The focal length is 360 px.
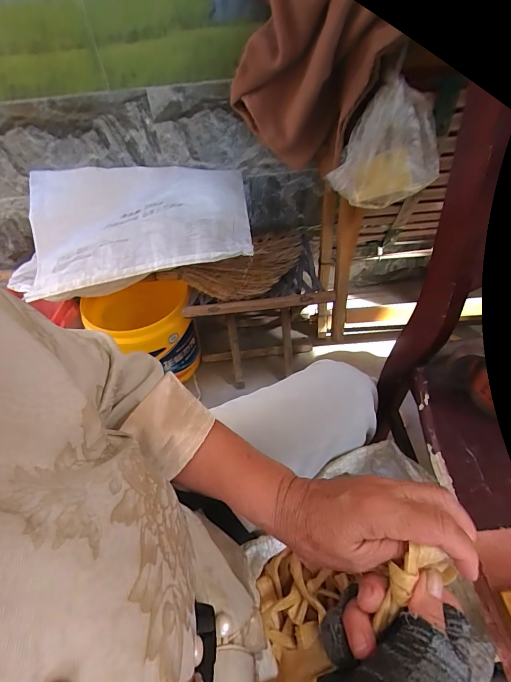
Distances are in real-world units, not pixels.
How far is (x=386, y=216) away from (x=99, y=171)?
26.75 inches

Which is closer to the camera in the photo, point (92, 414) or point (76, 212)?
point (92, 414)

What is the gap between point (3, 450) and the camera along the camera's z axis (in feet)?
0.474

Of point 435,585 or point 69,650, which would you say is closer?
point 69,650

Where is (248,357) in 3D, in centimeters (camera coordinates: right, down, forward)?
(-1.9, 4.8, 103.2)

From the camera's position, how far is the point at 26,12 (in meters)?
0.627

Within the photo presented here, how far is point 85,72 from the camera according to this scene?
748 millimetres

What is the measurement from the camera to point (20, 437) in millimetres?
152

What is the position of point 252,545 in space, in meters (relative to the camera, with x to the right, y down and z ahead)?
(-0.003, 0.240, 0.419)

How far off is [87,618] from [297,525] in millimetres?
169

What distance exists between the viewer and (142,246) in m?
0.742

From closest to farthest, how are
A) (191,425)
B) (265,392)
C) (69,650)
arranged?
1. (69,650)
2. (191,425)
3. (265,392)

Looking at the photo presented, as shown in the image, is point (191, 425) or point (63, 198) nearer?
point (191, 425)

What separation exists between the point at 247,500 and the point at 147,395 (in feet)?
0.383

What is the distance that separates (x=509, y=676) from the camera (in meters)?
0.280

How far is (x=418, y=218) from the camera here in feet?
2.759

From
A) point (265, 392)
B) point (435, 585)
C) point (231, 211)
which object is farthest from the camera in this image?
point (231, 211)

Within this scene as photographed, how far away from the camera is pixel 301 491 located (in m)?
0.271

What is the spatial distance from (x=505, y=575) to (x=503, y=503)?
6.7 centimetres

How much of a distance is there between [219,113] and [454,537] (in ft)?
2.842

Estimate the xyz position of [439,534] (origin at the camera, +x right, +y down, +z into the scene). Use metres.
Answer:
(0.113, 0.119, 0.220)

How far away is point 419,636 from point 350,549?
0.054 metres

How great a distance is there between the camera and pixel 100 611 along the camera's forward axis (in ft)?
0.386
